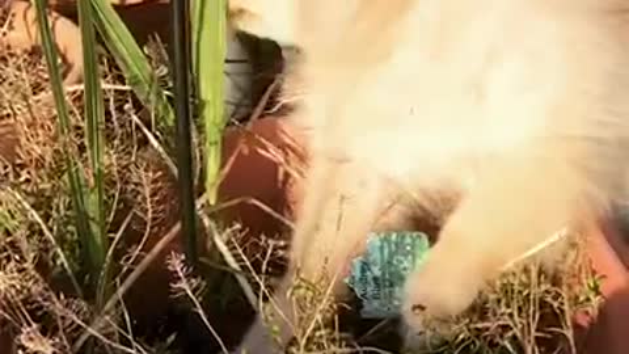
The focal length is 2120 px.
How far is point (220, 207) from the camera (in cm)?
142.4
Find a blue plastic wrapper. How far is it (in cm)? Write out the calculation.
Pixel: (385, 272)
Edge pixels: (361, 315), (408, 232)
Apparent size = sqrt((408 - 361)**2 + (315 - 232)**2) = 95 px
Physical size ~ 6.5 cm
Depth = focal length * physical size / apparent size = 2120 * 6.5 / 95 = 145.1 cm
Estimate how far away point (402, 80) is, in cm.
142.3
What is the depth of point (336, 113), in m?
1.46
